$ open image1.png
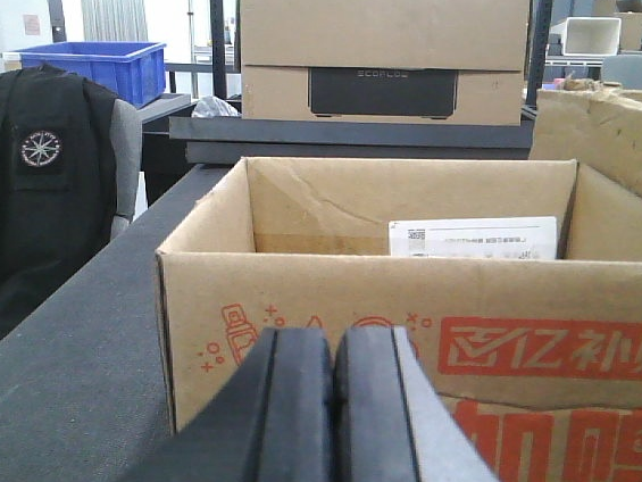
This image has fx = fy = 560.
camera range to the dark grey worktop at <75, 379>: 15.5 inches.
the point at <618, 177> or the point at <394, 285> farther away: The point at <618, 177>.
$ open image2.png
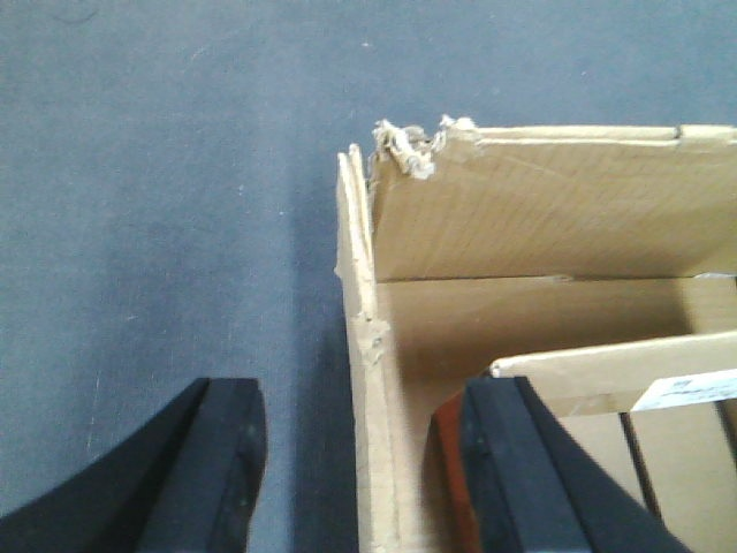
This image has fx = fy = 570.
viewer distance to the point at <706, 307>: 16.6 inches.
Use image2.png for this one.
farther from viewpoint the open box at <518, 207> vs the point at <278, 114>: The point at <278, 114>.
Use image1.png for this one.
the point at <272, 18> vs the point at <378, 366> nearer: The point at <378, 366>.
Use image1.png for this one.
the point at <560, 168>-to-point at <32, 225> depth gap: 27.3 inches.
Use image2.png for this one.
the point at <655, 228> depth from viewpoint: 14.4 inches.
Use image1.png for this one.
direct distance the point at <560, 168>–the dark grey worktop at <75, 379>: 14.1 inches.
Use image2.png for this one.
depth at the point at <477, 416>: 3.6 inches.
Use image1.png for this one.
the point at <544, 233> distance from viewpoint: 13.9 inches.
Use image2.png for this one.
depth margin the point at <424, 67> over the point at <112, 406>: 6.4 inches.
